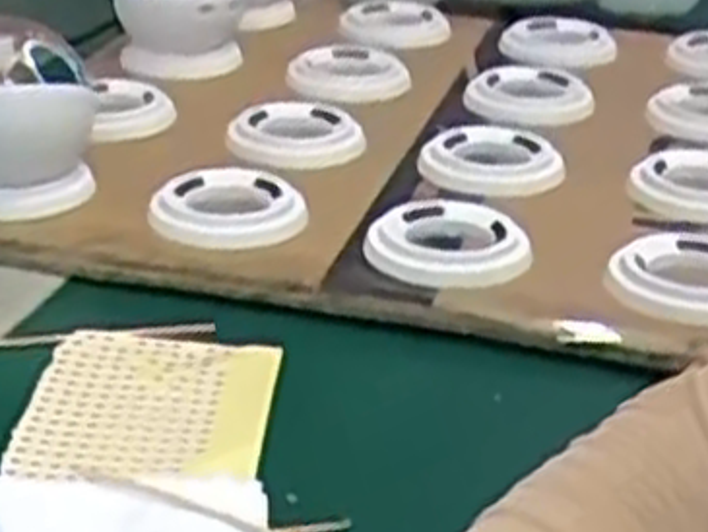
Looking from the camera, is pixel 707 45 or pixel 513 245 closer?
pixel 513 245

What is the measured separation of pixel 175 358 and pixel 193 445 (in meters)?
0.059

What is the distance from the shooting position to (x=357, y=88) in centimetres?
87.3

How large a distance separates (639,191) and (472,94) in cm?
17.8

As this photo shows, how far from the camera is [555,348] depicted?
60.0cm

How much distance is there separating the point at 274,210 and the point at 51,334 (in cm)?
13.9

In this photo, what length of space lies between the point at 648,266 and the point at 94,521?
0.287m

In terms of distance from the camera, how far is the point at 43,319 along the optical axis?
59.8cm

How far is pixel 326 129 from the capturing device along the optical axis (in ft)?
2.535

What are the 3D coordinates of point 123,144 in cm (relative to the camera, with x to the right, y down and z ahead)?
(-12.4, -6.5, 76.3)

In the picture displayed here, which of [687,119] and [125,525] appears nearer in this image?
[125,525]

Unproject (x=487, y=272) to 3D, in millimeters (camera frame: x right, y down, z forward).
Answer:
(59, 3, 634)

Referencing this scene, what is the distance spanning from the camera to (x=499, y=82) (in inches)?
34.32

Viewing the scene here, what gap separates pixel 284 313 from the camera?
0.612m

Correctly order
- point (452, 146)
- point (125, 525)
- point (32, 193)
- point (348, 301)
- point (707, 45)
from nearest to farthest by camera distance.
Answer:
point (125, 525) < point (348, 301) < point (32, 193) < point (452, 146) < point (707, 45)

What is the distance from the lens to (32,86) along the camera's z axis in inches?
25.60

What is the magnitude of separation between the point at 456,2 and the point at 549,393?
0.511 metres

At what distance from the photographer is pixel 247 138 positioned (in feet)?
2.505

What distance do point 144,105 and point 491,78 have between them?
215 mm

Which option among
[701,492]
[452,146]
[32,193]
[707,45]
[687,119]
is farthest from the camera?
[707,45]

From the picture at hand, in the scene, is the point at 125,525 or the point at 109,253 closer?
the point at 125,525

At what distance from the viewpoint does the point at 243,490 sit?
0.476 meters

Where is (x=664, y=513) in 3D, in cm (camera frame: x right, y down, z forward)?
(7.6, 6.0, 34.6)
